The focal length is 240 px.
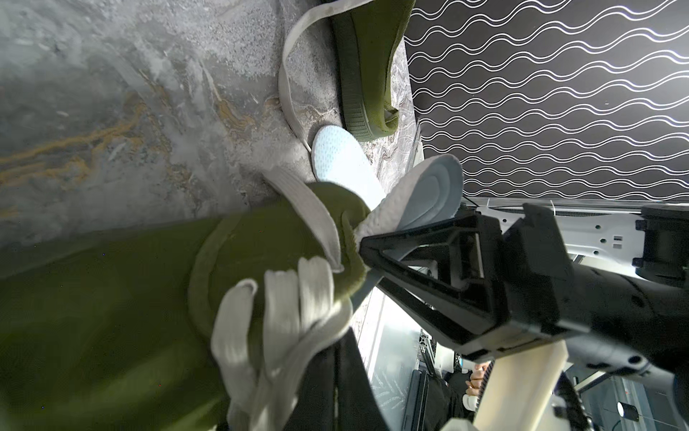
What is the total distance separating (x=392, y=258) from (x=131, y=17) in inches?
7.42

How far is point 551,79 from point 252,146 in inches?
25.02

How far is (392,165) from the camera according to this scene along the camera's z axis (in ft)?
1.474

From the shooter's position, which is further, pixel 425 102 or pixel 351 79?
pixel 425 102

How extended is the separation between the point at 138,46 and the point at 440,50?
59.8 cm

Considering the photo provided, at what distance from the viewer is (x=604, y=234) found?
0.365 metres

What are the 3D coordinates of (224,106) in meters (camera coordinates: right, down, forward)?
(-0.072, -0.057, 0.151)

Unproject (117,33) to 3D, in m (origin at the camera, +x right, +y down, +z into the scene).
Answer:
(-0.097, -0.070, 0.105)

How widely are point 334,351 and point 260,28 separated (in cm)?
19.5

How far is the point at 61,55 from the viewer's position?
0.300ft

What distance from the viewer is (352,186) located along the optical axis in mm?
302

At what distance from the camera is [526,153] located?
2.042 feet

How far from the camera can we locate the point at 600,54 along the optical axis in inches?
17.65

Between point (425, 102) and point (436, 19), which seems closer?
point (436, 19)

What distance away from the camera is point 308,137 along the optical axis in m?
0.228

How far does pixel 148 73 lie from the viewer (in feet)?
0.380

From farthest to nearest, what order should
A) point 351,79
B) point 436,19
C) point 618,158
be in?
point 618,158, point 436,19, point 351,79
